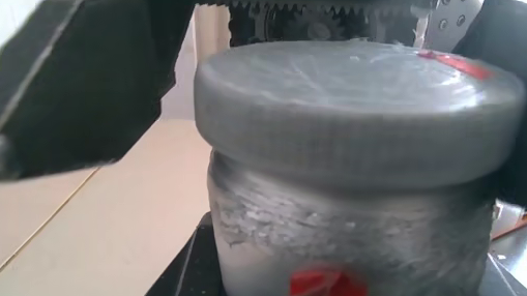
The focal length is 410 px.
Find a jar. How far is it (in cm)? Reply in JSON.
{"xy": [358, 150], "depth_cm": 5.1}
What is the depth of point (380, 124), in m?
0.051
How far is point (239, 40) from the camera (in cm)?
10.8
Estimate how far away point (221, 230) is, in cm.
6.1
